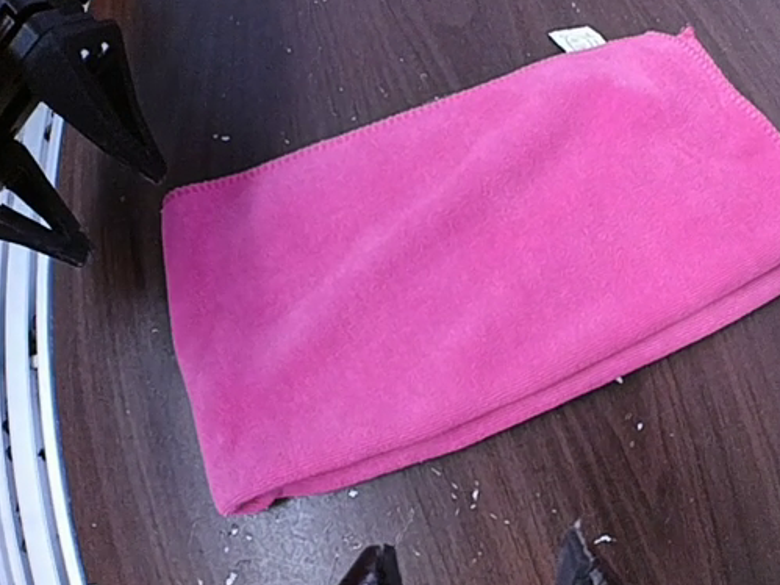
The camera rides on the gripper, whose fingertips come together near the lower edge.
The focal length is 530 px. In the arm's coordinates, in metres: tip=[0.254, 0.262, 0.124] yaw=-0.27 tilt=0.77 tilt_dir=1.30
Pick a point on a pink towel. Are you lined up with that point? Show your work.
Pink towel: pixel (405, 288)
Spot straight below the gripper: (480, 522)
Gap right in the image ≈ -0.028 m
Gap up in the image ≈ 0.093 m
Image right, in the arm's axes = (cos(yaw), sin(yaw)) = (cos(-0.27), sin(-0.27)) = (0.964, -0.267)
Image up, in the arm's axes = (-sin(yaw), cos(yaw)) = (0.267, 0.964)
Move = gap right × image right + gap up × image up = -0.028 × (0.964, -0.267) + 0.093 × (0.267, 0.964) = (-0.002, 0.097) m
Goal = tip + move = (0.254, 0.262) + (-0.002, 0.097) = (0.252, 0.359) m
Distance to move = √((-0.002)² + 0.097²) = 0.097 m
Lined up (within 0.02 m)? 0.097 ≥ 0.02, so no
